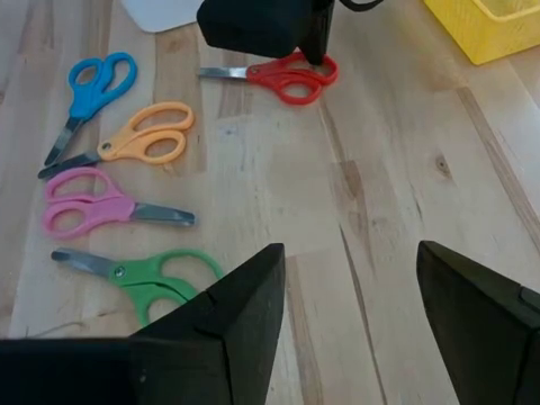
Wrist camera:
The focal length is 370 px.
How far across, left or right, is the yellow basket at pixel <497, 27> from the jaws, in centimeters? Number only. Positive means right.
+11.6
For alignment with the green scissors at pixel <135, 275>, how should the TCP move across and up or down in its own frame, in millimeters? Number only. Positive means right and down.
-134, +74
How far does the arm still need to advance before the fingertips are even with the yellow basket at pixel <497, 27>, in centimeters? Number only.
19.9
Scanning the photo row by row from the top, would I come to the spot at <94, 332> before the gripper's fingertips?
nope
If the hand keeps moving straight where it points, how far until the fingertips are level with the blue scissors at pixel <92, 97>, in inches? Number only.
8.8
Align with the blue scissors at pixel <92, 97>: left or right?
left
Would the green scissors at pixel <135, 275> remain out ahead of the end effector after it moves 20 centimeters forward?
nope
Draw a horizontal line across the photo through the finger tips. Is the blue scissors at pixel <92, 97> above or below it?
above
